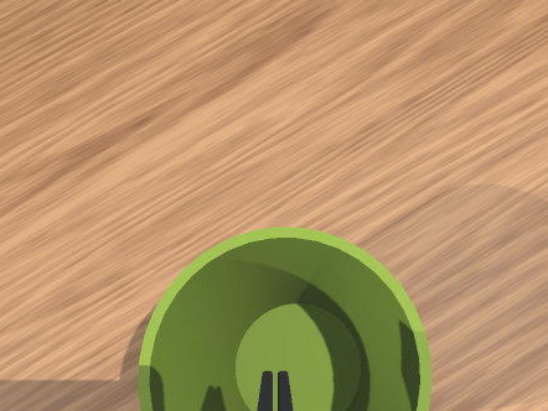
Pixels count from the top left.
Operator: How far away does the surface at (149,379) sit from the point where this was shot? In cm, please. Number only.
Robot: 16.1
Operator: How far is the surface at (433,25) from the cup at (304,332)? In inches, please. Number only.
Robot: 5.7
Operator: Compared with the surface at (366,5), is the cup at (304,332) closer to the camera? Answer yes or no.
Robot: Yes
